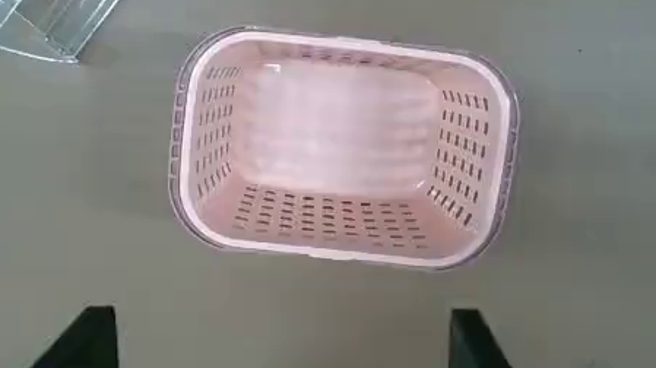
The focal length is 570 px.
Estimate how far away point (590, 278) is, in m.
0.701
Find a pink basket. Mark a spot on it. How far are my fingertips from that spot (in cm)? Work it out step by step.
Where the fingertips would meet: at (286, 317), depth: about 15.6 cm
Pink basket: at (335, 148), depth: about 66.6 cm
Ahead = object depth - fingertip depth = 66.6 - 15.6 = 51.0 cm
Right of the fingertips: about 3.0 cm
Down from the fingertips: about -3.4 cm
Straight-line distance = sqrt(ahead^2 + right^2 + down^2) = sqrt(51.0^2 + 3.0^2 + (-3.4)^2) = 51.2 cm
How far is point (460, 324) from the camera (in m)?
0.131
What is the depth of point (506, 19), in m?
0.658
